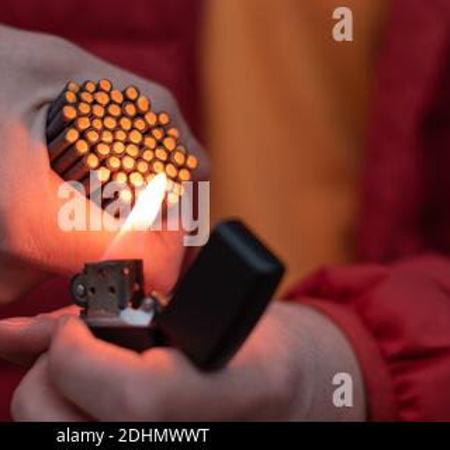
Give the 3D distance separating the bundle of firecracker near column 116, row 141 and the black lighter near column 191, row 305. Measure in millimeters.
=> approximately 85mm
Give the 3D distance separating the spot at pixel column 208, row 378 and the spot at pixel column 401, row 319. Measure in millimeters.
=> approximately 156mm
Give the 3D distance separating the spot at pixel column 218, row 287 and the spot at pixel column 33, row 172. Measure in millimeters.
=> approximately 108mm
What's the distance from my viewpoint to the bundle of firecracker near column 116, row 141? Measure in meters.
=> approximately 0.472m
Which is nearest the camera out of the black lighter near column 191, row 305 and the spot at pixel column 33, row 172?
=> the black lighter near column 191, row 305
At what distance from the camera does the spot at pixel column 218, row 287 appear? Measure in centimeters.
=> approximately 40.6cm
